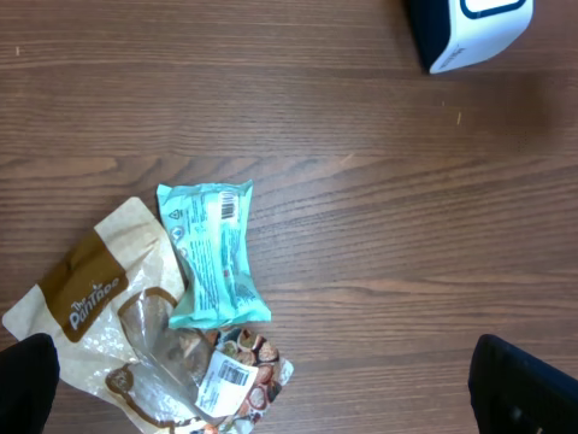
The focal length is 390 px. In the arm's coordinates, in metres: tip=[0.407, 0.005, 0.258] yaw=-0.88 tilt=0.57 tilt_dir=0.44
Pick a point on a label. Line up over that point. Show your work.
Label: at (228, 381)
Going straight down, the gripper lands at: (211, 285)
Error right in the picture ~ 0.013 m
Error up in the picture ~ -0.073 m
Picture right, in the arm's axes = (cos(yaw), sin(yaw)) = (cos(-0.88), sin(-0.88)) = (0.637, -0.771)
Picture up, in the arm's axes = (-sin(yaw), cos(yaw)) = (0.771, 0.637)
Move = error right * picture right + error up * picture up = 0.013 * (0.637, -0.771) + (-0.073) * (0.771, 0.637) = (-0.048, -0.057) m
New position = tip + move = (0.407, 0.005) + (-0.048, -0.057) = (0.359, -0.052) m
Distance to move = sqrt((-0.048)**2 + (-0.057)**2) = 0.075 m
Lined up to begin with (within 0.02 m)? 0.075 >= 0.02, so no
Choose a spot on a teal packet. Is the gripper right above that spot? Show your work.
Teal packet: at (204, 210)
Going straight down, the gripper lands at: (211, 285)
Error right in the picture ~ -0.008 m
Error up in the picture ~ 0.062 m
Picture right, in the arm's axes = (cos(yaw), sin(yaw)) = (cos(-0.88), sin(-0.88)) = (0.637, -0.771)
Picture up, in the arm's axes = (-sin(yaw), cos(yaw)) = (0.771, 0.637)
Move = error right * picture right + error up * picture up = -0.008 * (0.637, -0.771) + 0.062 * (0.771, 0.637) = (0.043, 0.046) m
New position = tip + move = (0.407, 0.005) + (0.043, 0.046) = (0.450, 0.051) m
Distance to move = sqrt(0.043**2 + 0.046**2) = 0.063 m
Lined up (within 0.02 m)? 0.063 >= 0.02, so no
